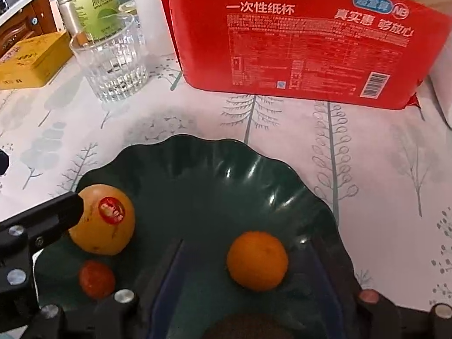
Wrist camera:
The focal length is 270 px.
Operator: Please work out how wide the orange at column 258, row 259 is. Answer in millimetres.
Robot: ~40 mm.
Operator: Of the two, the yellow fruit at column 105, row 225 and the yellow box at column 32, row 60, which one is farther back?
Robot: The yellow box.
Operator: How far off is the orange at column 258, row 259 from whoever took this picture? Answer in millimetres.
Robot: ~159 mm.
